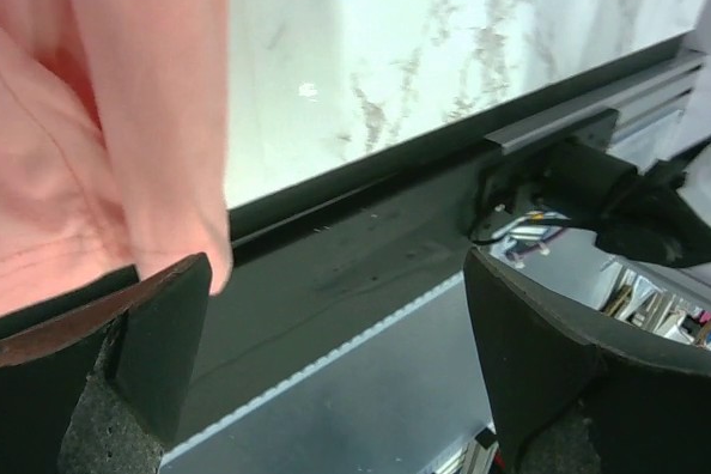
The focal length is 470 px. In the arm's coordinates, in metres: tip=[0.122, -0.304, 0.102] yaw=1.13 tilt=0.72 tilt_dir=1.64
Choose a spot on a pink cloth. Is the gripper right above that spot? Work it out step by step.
Pink cloth: at (89, 19)
Going straight down, the gripper lands at: (208, 160)
Gap right in the image ≈ -0.039 m
Gap up in the image ≈ 0.068 m
Image right, in the arm's axes = (cos(yaw), sin(yaw)) = (cos(1.13), sin(1.13)) = (0.427, 0.904)
Image up, in the arm's axes = (-sin(yaw), cos(yaw)) = (-0.904, 0.427)
Move = gap right * image right + gap up * image up = -0.039 * (0.427, 0.904) + 0.068 * (-0.904, 0.427) = (-0.078, -0.006) m
Target = tip + move = (0.122, -0.304) + (-0.078, -0.006) = (0.044, -0.310) m
Distance to move = sqrt((-0.078)^2 + (-0.006)^2) = 0.078 m
Lined up (within 0.02 m)? 0.078 >= 0.02, so no
